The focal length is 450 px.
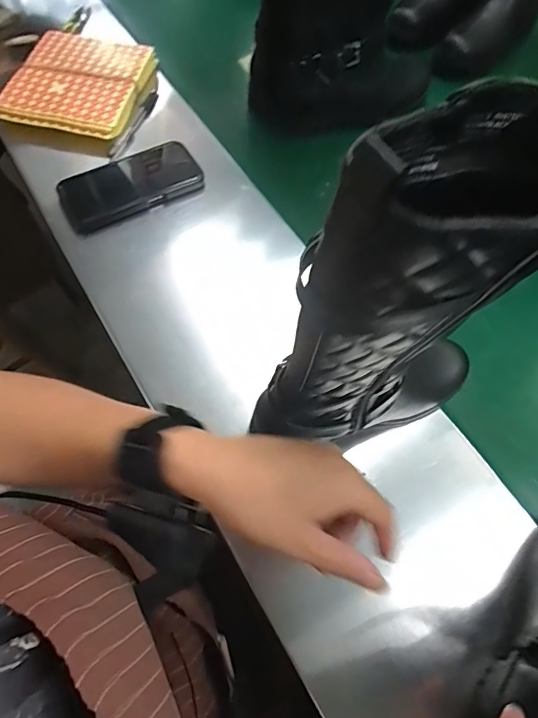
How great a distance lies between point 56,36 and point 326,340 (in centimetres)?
67.5

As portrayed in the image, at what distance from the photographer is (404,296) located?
7.11 inches

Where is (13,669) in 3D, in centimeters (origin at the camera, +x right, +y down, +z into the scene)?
(-10.9, 13.2, 18.1)

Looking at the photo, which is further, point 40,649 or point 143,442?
point 143,442

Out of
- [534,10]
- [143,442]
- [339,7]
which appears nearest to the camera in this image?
[143,442]

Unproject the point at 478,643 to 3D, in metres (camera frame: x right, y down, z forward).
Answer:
(0.175, 0.240, 0.375)

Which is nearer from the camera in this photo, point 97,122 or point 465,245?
point 465,245

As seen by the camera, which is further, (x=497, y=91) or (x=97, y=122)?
(x=97, y=122)

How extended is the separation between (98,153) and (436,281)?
536mm

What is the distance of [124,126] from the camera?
59.0 cm

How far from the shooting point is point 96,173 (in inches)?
21.79

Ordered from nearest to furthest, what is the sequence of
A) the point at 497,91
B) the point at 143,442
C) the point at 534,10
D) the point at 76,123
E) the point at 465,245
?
the point at 465,245
the point at 497,91
the point at 143,442
the point at 76,123
the point at 534,10

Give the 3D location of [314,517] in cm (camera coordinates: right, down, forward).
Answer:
(2.5, 8.9, 24.8)

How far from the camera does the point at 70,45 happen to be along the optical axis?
0.62 metres

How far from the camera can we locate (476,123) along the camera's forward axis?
188 mm

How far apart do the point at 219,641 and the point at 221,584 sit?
4.6 cm

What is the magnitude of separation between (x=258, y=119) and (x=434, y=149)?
56.2 centimetres

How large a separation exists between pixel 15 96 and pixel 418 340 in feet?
2.02

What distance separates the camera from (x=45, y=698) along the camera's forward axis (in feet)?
0.61

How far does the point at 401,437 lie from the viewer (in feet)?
5.23

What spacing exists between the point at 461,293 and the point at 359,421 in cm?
19.4

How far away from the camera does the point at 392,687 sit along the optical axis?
1.427ft

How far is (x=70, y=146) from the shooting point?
580 mm
